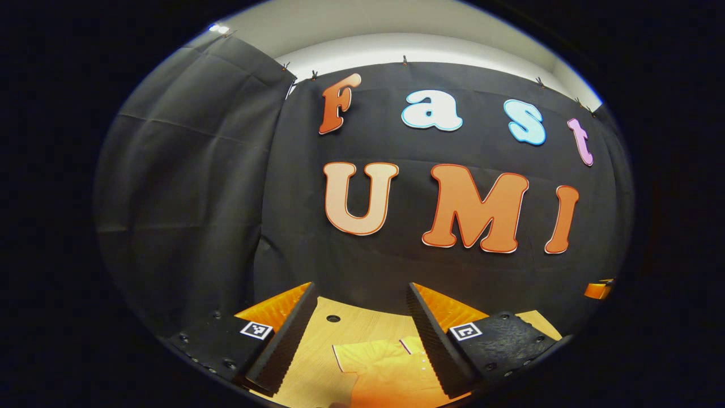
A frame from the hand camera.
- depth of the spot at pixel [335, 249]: 724 millimeters
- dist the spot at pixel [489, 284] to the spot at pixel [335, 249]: 629 millimeters
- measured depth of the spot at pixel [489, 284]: 476 millimeters
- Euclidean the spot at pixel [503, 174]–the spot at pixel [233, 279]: 1150 millimeters
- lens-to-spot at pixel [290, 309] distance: 98 millimeters
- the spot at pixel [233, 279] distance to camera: 595 millimeters
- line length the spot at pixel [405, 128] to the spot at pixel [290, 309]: 674 millimeters
